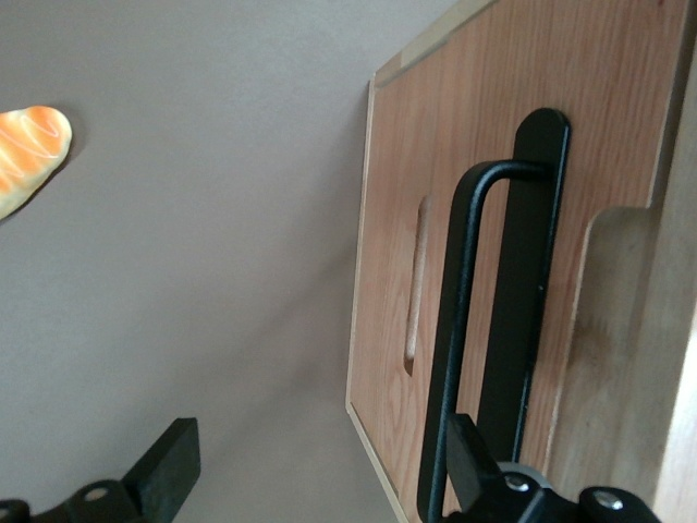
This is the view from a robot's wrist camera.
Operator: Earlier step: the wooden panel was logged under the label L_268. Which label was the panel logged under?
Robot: L_268
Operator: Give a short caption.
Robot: Gripper at a black handle
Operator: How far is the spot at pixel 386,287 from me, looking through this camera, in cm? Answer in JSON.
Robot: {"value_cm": 33.5}
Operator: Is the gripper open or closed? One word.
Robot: Open
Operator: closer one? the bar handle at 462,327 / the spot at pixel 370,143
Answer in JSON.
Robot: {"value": "bar handle at 462,327"}
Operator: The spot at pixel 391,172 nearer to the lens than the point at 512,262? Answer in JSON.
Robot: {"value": false}
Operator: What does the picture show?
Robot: A black gripper is beside a black handle on a wooden panel, with an orange and cream bread-like item on a grey surface.
